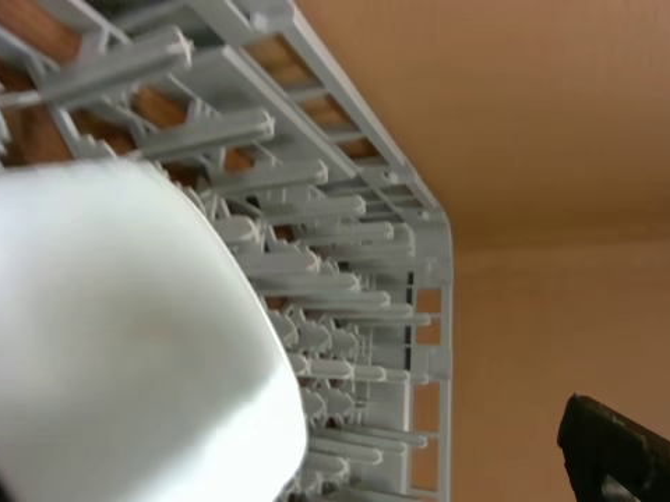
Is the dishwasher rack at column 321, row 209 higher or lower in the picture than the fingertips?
higher
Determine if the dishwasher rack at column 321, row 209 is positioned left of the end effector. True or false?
true
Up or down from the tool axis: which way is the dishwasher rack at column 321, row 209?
down
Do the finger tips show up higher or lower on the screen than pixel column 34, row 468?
higher
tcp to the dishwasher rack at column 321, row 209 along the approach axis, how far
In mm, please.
215 millimeters
